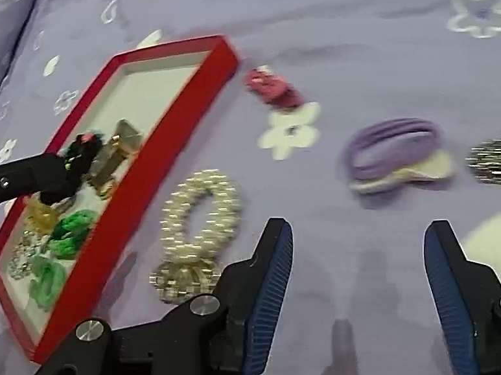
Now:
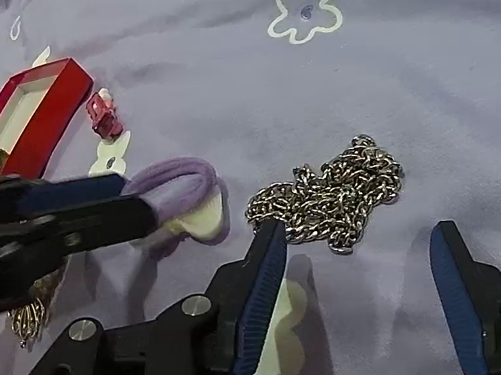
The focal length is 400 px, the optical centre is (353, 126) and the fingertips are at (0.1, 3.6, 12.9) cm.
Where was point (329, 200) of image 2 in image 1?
out of view
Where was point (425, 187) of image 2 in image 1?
out of view
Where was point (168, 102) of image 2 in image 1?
[358, 78]
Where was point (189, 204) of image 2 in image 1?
[418, 155]
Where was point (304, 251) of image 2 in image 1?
out of view
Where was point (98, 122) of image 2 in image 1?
[277, 94]
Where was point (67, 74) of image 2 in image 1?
[219, 49]
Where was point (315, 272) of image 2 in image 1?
out of view
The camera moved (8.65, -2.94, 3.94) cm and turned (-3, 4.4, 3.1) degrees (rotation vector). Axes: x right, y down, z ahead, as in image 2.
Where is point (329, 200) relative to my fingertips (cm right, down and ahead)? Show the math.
Same point in image 1: out of view, so can't triangulate
Estimated depth ≈ 14.6 cm
Right of the camera = (x - centre x) × depth / focal length = (329 - 353) × 14.6 / 400 = -0.9 cm
Down from the camera = (y - centre y) × depth / focal length = (200 - 126) × 14.6 / 400 = 2.7 cm
Offset = (right, down, depth) - fingertips = (-0.9, 2.7, 14.6) - (0.1, 3.6, 12.9) = (-1.0, -0.9, 1.7) cm
Between the fingers? no
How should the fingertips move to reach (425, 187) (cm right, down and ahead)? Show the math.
Same point in image 1: out of view, so can't triangulate
Estimated depth ≈ 13.7 cm
Right of the camera = (x - centre x) × depth / focal length = (425 - 353) × 13.7 / 400 = 2.5 cm
Down from the camera = (y - centre y) × depth / focal length = (187 - 126) × 13.7 / 400 = 2.1 cm
Offset = (right, down, depth) - fingertips = (2.5, 2.1, 13.7) - (0.1, 3.6, 12.9) = (2.4, -1.5, 0.8) cm
Between the fingers? maybe
